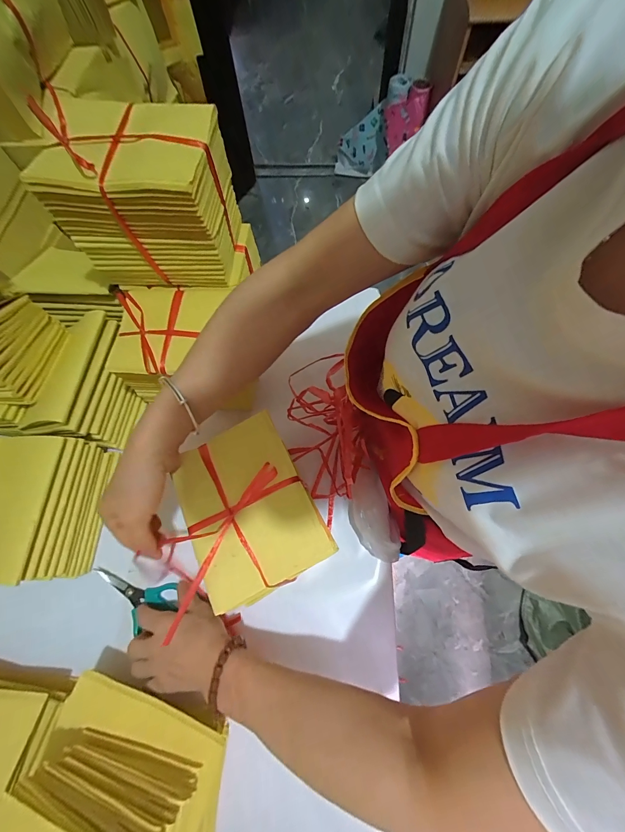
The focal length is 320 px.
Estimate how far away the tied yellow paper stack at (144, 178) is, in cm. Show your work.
Opposite edges: (21, 178), (231, 178)
Actual size ≈ 23.7 cm
Size in the image = 231 − 21 = 210 px
Distance = focal length × actual size / size in the image = 320 × 23.7 / 210 = 36.1 cm
